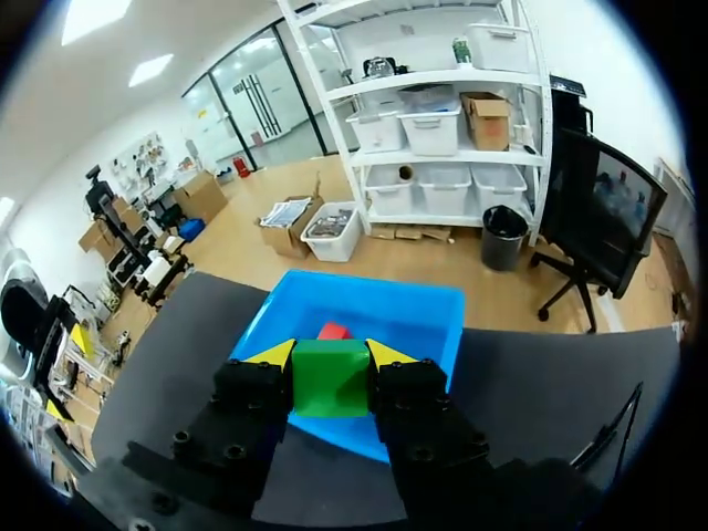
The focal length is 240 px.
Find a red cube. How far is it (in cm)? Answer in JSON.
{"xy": [334, 330], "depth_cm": 26.5}
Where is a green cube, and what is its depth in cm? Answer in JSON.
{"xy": [332, 377], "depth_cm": 9.2}
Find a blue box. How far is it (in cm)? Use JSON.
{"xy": [431, 315], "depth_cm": 24.4}
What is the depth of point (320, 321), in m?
0.318
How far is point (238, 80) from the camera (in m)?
2.637
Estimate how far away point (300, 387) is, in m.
0.091
